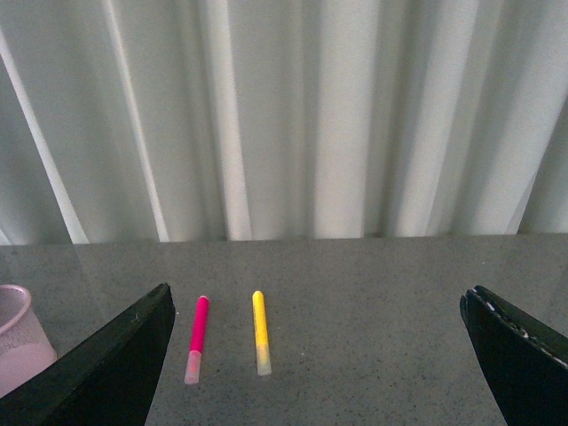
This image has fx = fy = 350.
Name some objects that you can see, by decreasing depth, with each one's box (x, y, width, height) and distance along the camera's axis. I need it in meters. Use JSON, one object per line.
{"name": "white curtain", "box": [0, 0, 568, 244], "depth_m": 0.585}
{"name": "yellow marker", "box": [252, 291, 20, 85], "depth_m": 0.414}
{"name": "pink marker", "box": [185, 296, 24, 88], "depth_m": 0.408}
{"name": "pink cup", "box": [0, 285, 57, 113], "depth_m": 0.380}

